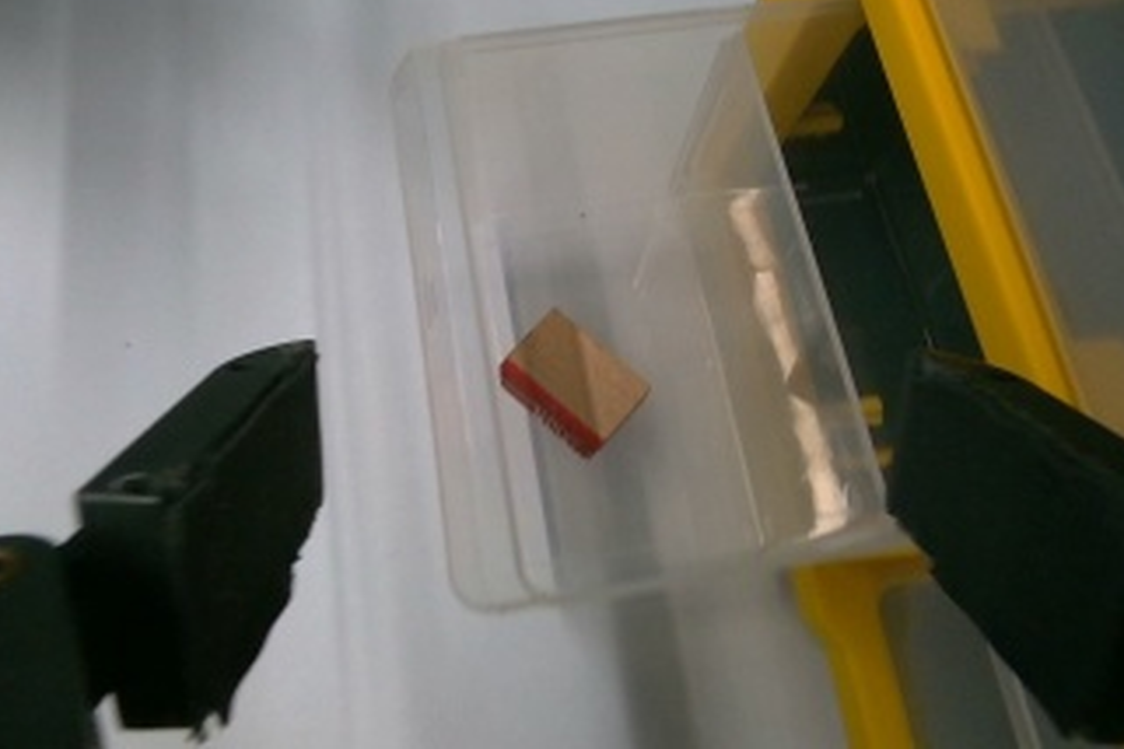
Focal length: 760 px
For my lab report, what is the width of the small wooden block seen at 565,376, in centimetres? 3
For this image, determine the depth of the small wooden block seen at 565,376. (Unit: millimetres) 207
